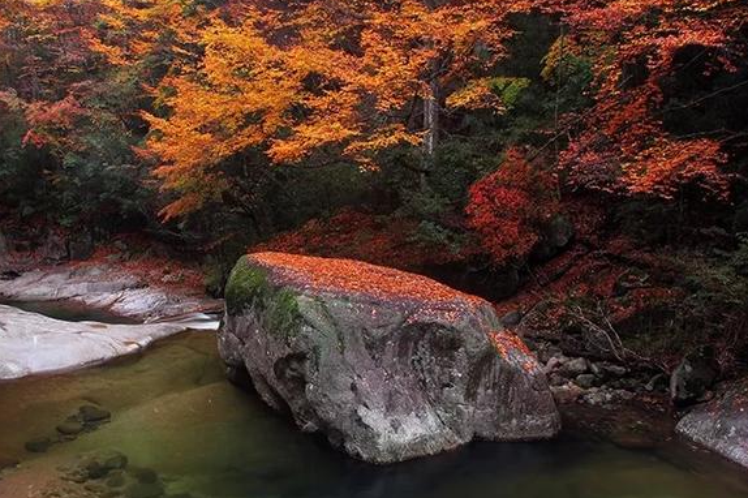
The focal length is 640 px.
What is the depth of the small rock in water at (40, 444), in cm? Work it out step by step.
Edge pixels: (24, 447), (52, 442)
True size ≈ 38.2 cm
Size in the image = √((52 − 24)² + (447 − 442)²) = 28 px
Depth = focal length × true size / size in the image = 640 × 38.2 / 28 = 873.1 cm
